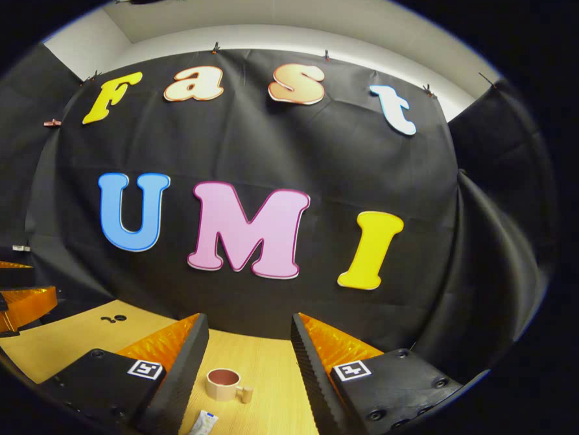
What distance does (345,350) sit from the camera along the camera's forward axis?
0.086 metres

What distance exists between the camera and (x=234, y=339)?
0.663 meters

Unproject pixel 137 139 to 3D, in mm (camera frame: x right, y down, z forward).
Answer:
(-534, -331, 556)

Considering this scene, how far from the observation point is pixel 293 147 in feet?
2.189

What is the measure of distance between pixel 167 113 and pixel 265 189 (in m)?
0.485

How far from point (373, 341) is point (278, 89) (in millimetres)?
1293

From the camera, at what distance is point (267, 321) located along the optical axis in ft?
2.303

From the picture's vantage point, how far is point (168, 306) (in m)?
0.657

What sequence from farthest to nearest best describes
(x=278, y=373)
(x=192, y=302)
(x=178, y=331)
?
1. (x=192, y=302)
2. (x=278, y=373)
3. (x=178, y=331)

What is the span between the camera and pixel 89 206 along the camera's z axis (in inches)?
20.34

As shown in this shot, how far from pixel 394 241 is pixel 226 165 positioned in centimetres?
67.6

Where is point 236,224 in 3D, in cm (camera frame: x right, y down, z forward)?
(-16.5, 2.7, 64.0)

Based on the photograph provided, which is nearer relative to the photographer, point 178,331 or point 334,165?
point 178,331

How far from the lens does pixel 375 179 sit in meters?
0.698

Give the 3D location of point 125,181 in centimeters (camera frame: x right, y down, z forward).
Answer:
(-57.2, -15.3, 56.0)

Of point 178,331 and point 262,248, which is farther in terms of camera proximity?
point 262,248

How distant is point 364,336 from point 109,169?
1.329 meters

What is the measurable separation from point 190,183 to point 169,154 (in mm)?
147

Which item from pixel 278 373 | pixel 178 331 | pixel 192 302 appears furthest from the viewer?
pixel 192 302

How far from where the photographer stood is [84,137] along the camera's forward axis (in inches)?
18.41

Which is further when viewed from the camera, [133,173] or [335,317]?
[335,317]

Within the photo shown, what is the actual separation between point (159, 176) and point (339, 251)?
67.8 cm

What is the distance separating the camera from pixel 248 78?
0.625 meters
